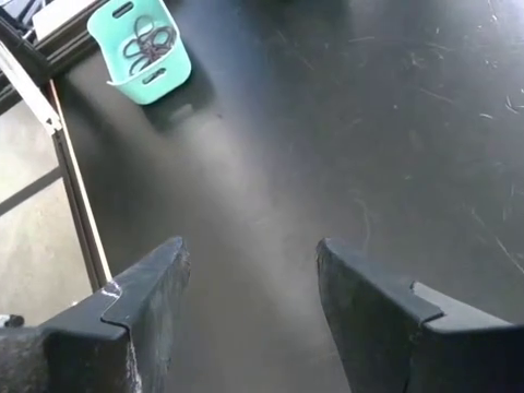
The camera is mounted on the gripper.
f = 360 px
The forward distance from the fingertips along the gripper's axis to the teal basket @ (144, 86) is 346 mm.
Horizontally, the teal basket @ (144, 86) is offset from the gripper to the left.
